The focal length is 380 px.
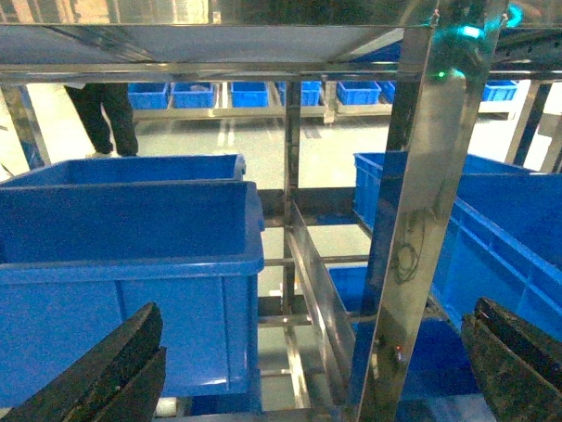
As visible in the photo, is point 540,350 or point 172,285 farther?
point 172,285

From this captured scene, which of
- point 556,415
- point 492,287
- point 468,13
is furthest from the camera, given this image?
point 492,287

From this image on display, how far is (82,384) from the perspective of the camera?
0.230 ft

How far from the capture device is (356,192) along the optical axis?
1019 mm

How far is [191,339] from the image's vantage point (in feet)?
1.260

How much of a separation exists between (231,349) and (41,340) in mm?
189

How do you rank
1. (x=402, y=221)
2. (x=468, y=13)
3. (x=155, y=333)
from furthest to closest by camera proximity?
(x=402, y=221), (x=468, y=13), (x=155, y=333)

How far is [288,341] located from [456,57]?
1.076 meters

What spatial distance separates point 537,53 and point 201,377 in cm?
51.7

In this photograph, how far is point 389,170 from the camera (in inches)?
9.64

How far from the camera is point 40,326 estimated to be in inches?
14.40

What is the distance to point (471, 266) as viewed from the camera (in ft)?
1.538

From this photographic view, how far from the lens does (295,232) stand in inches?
35.80

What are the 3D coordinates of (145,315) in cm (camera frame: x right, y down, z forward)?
(-3.4, 2.7, 9.4)

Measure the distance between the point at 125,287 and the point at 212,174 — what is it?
619 mm

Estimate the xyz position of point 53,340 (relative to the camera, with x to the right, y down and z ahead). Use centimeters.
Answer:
(-22.8, 13.0, 37.3)

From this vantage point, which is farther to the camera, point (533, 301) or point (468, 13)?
point (533, 301)

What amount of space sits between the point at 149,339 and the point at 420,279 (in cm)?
22.4

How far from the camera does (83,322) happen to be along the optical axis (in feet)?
1.205

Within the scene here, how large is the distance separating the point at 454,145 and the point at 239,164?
69.1 cm

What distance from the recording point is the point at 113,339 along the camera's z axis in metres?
0.085

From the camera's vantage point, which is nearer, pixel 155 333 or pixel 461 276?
pixel 155 333

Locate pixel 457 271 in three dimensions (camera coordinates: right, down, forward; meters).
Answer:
(0.240, 0.082, 0.503)
